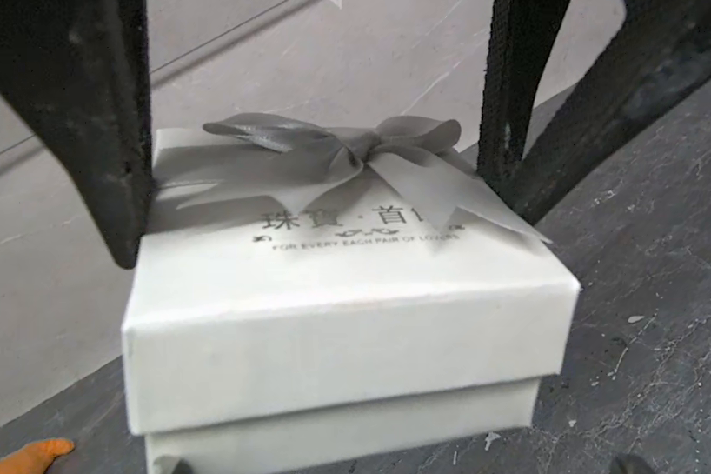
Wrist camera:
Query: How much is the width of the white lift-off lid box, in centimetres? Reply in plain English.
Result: It's about 7.4 centimetres across.
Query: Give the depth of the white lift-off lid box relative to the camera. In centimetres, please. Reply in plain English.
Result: About 9.2 centimetres.
